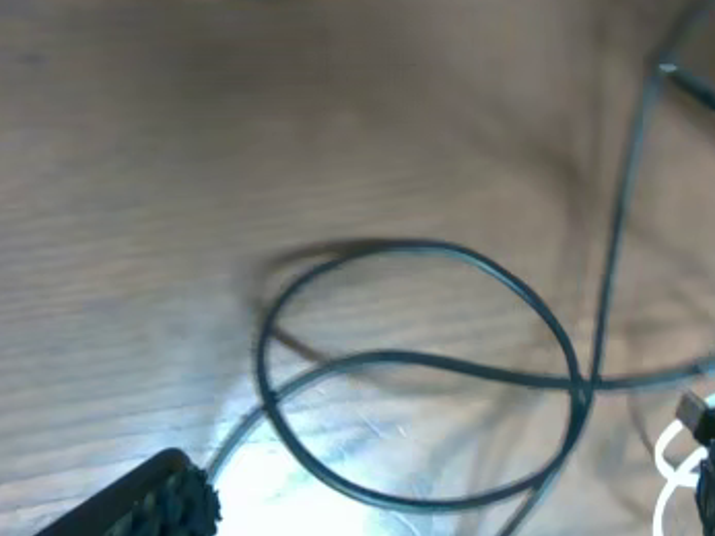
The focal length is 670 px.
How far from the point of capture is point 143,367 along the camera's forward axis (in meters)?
0.266

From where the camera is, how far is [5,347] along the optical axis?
0.258 metres

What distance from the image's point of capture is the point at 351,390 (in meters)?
0.279

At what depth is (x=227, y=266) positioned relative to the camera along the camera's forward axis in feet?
0.892

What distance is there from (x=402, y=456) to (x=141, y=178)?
0.152 meters

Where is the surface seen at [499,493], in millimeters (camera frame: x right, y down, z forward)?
(63, 99, 290)

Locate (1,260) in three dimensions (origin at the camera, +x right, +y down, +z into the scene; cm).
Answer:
(-12.6, -0.3, 25.9)

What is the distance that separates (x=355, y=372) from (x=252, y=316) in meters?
0.047

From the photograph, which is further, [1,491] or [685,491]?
[685,491]

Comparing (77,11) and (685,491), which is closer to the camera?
(77,11)

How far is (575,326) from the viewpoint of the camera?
0.298 m

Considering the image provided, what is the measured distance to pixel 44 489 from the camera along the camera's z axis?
0.852 ft

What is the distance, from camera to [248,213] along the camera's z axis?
27.4 cm

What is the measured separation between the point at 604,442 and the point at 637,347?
4.7 centimetres

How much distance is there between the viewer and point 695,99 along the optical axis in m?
0.312

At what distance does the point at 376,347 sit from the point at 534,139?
11.8 cm

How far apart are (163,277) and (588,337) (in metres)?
0.184

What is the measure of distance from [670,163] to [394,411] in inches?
7.00

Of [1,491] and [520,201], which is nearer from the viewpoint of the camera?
[1,491]

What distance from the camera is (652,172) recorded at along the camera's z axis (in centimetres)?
30.6

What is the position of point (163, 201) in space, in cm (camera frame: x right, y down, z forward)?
(-7.3, -2.6, 26.8)
